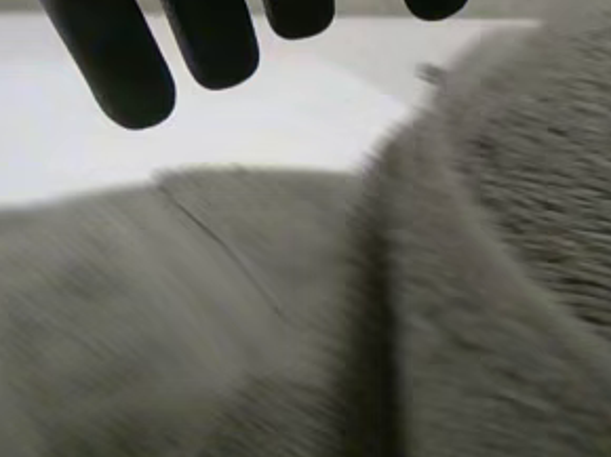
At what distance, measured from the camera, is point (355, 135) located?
461 millimetres

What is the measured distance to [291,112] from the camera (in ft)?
1.62

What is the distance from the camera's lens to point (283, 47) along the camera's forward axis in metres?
0.66

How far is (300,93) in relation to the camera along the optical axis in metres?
0.53
